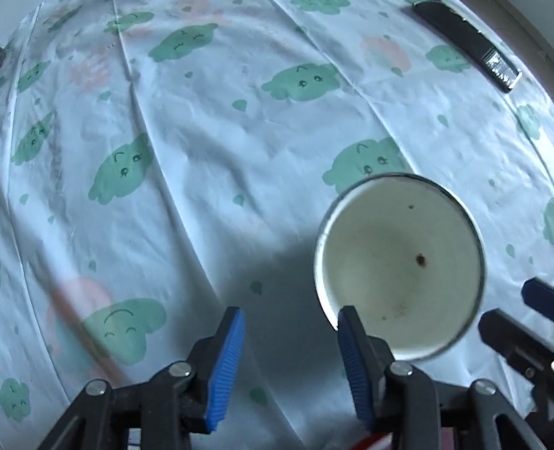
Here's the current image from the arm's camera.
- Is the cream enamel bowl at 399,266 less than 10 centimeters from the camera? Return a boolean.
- false
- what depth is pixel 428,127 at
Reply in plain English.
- I'd say 21.3 centimeters.
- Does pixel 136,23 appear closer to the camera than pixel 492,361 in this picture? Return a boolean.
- false
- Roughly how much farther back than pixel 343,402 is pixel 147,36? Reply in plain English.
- The gap is 7.7 centimeters.
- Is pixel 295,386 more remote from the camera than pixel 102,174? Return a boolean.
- false
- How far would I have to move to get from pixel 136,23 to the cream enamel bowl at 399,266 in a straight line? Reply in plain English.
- It's about 37.1 centimeters.
